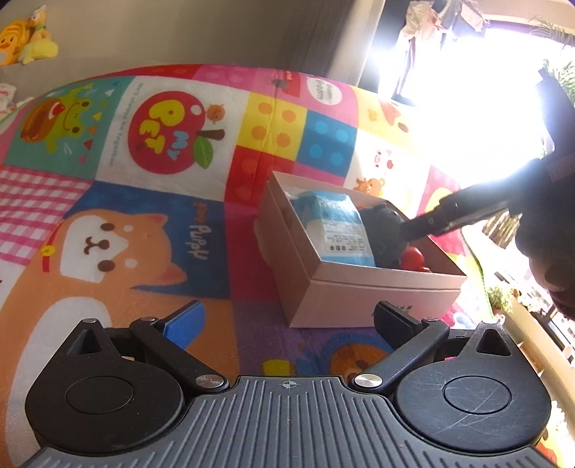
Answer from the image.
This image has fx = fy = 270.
Any idea how far the play mat at pixel [144, 223] is from the box at pixel [359, 295]? Use a full sentence.
The straight-line distance between the play mat at pixel [144, 223] and the box at pixel [359, 295] is 0.234m.

Which one is closer up, pixel [289, 185] or the box at pixel [359, 295]? Use a full sentence.
Between pixel [289, 185] and the box at pixel [359, 295], the lens is nearest to the box at pixel [359, 295].

Tell me which of the play mat at pixel [144, 223] and pixel [150, 130] is more distant from the lens. Use a full sentence.
Of the play mat at pixel [144, 223] and pixel [150, 130], the one sitting further away is pixel [150, 130].

Find the difference in distance from the camera, pixel [375, 104] versus pixel [242, 359]. Use a full sentence.
The depth gap between pixel [242, 359] and the farther pixel [375, 104] is 0.309m.

Depth order question: does pixel [162, 343] come after pixel [435, 189] going away from the camera?
No

